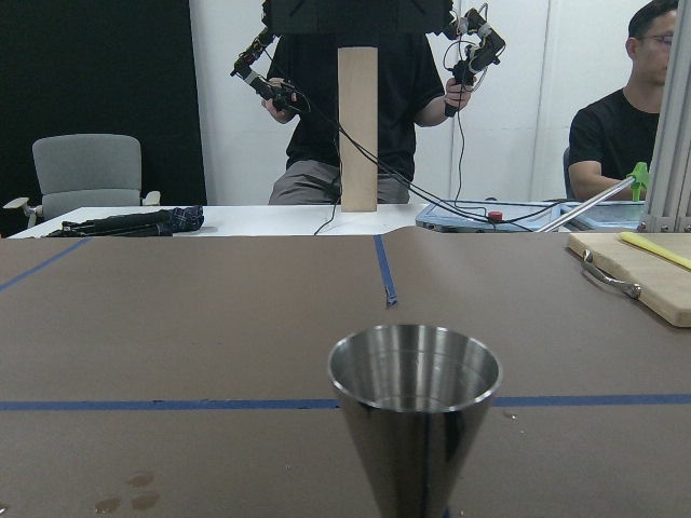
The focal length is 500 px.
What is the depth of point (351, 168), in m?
1.262
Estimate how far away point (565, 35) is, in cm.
236.6
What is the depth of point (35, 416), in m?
0.314
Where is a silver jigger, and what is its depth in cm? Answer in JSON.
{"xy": [416, 385], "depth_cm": 15.9}
